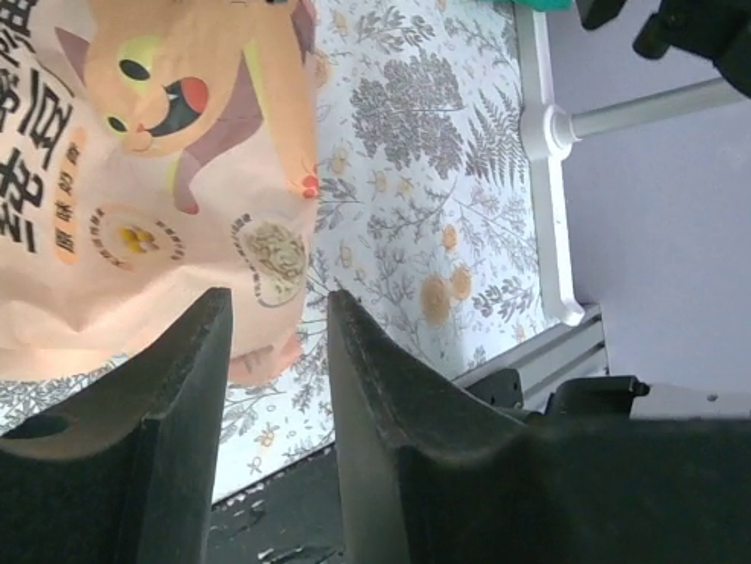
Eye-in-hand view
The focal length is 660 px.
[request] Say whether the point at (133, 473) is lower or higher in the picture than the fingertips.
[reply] Lower
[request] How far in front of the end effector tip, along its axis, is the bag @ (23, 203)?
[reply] Approx. 6.1 centimetres
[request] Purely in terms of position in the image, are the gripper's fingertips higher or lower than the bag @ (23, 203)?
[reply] Lower
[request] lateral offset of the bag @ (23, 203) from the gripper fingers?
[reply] 8.5 centimetres to the left
